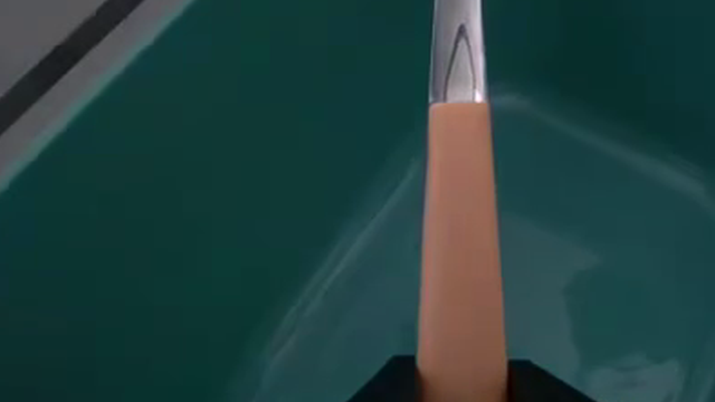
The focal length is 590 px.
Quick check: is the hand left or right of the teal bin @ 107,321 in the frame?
right

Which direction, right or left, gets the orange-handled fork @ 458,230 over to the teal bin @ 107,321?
left

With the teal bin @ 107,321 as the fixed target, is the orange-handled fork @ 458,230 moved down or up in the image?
down

